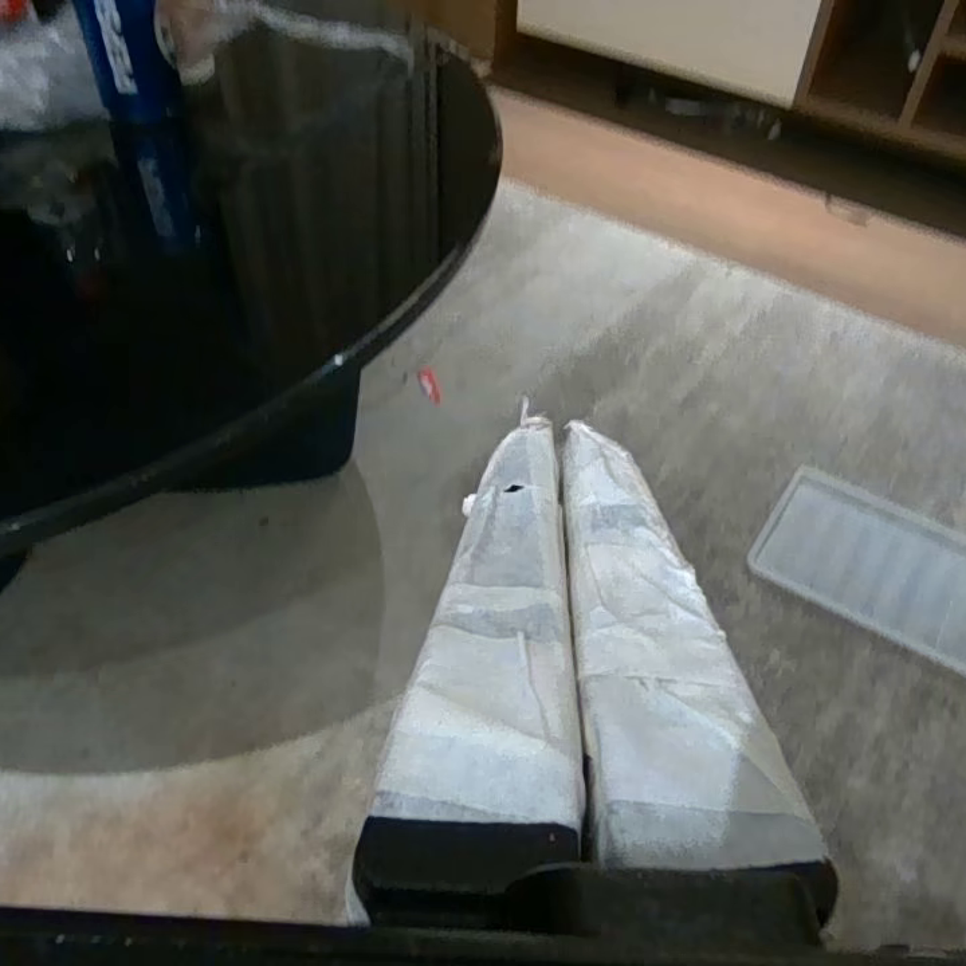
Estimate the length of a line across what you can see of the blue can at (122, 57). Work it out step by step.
Actual span ≈ 5.6 cm
Edges: (93, 66), (162, 46)
Apparent span = √((162 - 93)² + (66 - 46)²) = 72 px
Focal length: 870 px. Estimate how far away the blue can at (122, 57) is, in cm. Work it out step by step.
Distance from the camera = focal length × actual span / apparent span = 870 × 5.6 / 72 = 67.7 cm
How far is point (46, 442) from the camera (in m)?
0.45
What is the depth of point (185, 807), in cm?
75.9
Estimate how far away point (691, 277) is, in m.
1.32
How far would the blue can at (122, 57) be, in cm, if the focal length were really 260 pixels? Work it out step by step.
Distance from the camera = focal length × actual span / apparent span = 260 × 5.6 / 72 = 20.2 cm
